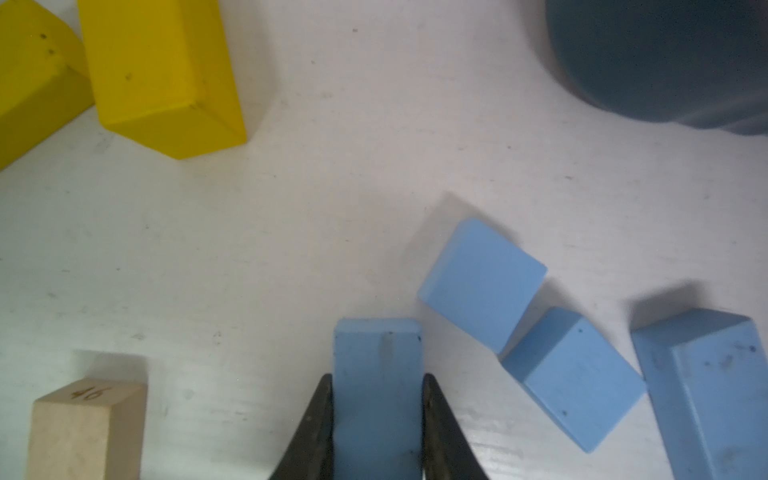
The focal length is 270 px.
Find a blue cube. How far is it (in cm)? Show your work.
Location: (574, 374)
Endpoints: (542, 407), (609, 343)
Span in the image = √((609 - 542)² + (407 - 343)²) = 93 px
Physical span ≈ 2.8 cm
Depth = focal length × physical span / span in the image = 270 × 2.8 / 93 = 8.1 cm
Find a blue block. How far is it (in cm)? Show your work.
Location: (484, 281)
Endpoints: (455, 324), (510, 242)
Span in the image = √((510 - 455)² + (324 - 242)²) = 99 px
Physical span ≈ 3.0 cm
Depth = focal length × physical span / span in the image = 270 × 3.0 / 99 = 8.2 cm
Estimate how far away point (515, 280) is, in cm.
8.5
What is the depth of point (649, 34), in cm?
6.8
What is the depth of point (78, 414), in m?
0.08
